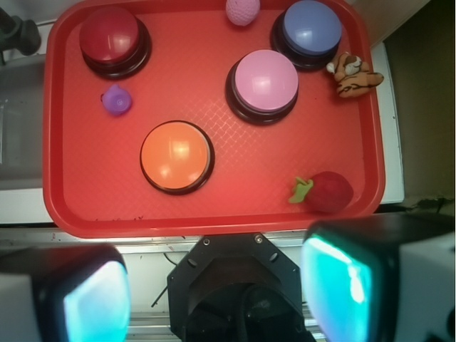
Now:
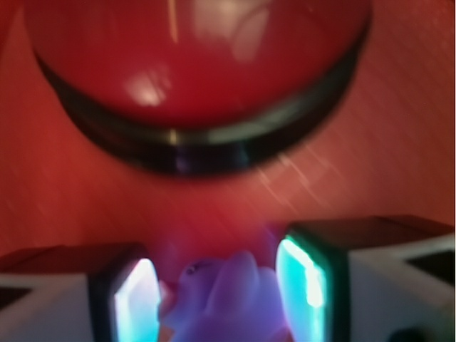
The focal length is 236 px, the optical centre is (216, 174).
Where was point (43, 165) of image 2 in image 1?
[84, 81]
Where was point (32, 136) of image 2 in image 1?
[80, 75]
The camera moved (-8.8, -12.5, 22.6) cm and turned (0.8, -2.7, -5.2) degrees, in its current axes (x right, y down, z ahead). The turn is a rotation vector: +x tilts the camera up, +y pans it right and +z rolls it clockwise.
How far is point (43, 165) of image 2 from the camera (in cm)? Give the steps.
In image 1: (84, 81)
Lens distortion: too large to triangulate
Depth by eye ~ 7.0 cm
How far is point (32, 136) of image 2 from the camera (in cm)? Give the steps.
In image 1: (80, 75)
Lens distortion: too large to triangulate
Depth by eye ~ 7.1 cm
